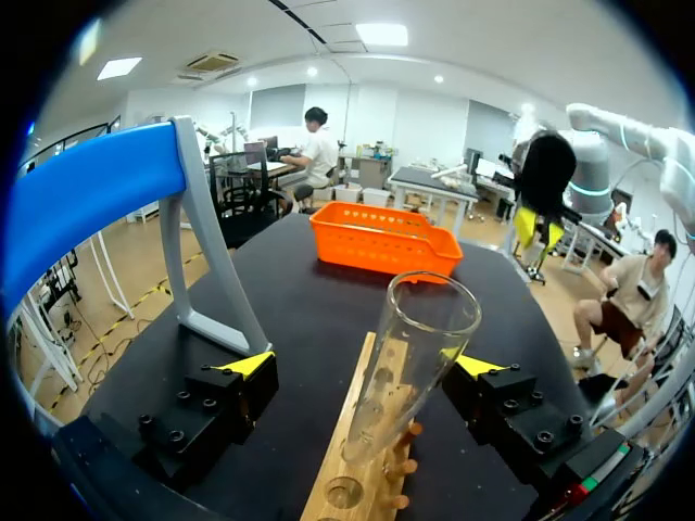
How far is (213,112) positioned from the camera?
3.571 m

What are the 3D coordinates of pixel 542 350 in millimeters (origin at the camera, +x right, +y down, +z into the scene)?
(319, 137, 289)

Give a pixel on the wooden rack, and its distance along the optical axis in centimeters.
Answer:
(337, 466), 14.8 centimeters

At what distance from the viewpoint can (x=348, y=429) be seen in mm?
181

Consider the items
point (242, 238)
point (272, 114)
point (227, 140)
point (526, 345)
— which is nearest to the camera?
point (526, 345)

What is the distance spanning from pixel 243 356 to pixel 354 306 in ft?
0.595

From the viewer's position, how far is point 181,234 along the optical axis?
2225 millimetres

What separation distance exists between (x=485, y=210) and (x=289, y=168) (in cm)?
433.7

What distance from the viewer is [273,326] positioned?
0.300 metres

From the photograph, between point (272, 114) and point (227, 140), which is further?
point (272, 114)

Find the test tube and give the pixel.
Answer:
(408, 369)

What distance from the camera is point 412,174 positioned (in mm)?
2024

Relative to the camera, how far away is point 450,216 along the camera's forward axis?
3.667m

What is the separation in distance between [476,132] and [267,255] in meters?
5.441

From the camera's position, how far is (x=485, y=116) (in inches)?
145.96

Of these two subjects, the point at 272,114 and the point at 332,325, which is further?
the point at 272,114

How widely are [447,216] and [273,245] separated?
364.5 cm

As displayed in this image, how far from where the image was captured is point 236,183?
1587 mm

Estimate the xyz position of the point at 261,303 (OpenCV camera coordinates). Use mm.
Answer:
(-152, 50, 336)
